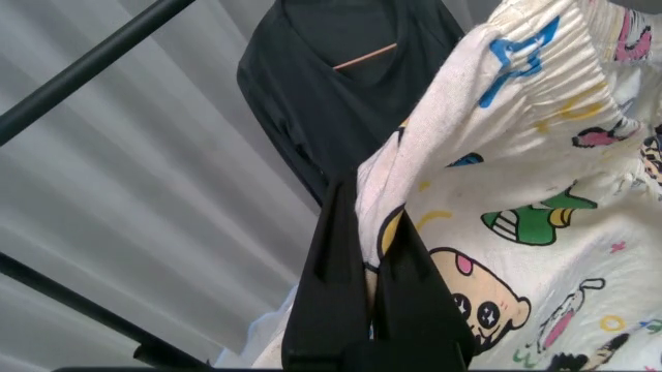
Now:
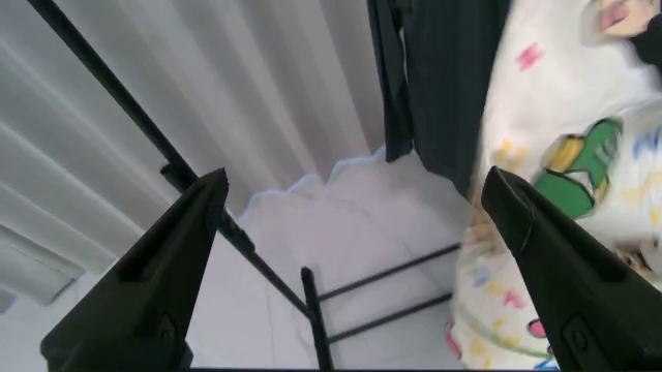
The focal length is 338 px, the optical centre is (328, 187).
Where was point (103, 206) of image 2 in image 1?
out of view
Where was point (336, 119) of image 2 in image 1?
[302, 229]
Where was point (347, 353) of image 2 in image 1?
out of view
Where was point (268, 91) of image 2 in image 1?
[231, 228]
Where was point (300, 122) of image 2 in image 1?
[270, 244]
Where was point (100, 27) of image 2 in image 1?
[67, 230]
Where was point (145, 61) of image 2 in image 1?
[113, 243]
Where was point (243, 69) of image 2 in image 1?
[203, 218]
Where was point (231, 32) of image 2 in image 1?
[183, 193]
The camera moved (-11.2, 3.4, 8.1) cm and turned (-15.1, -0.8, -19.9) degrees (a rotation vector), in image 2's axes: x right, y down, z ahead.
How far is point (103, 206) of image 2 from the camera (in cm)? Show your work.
Same point in image 1: out of view, so can't triangulate
Estimated depth ≈ 131.7 cm
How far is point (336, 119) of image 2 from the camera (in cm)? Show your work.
Same point in image 1: (302, 229)
Lens distortion: small
Corrected for the turn = (302, 229) rotated by (15.1, 0.8, 19.9) degrees = (309, 131)
Disparity in x = 309 - 336 = -27 px
Pixels from centre = 309 - 328 = -19 px
Depth = (focal length · move right - pixels from centre · move ahead) / disparity = (338 · (-11.2) - (-19) · 8.1) / (-27) = (-3785.6 - (-153.9)) / (-27) = -3631.7 / (-27) = 134.5 cm
